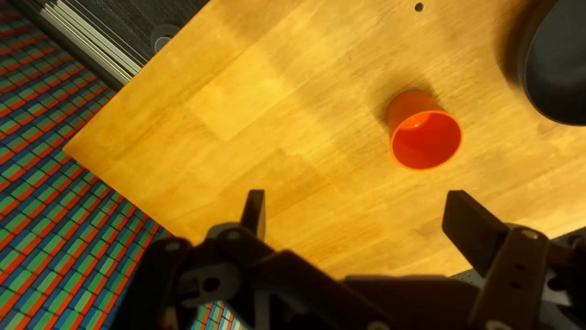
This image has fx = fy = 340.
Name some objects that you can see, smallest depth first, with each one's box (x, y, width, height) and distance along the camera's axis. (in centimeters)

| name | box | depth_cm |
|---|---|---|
| black bowl | [517, 0, 69, 126] | 39.1 |
| orange cup | [387, 90, 75, 80] | 42.8 |

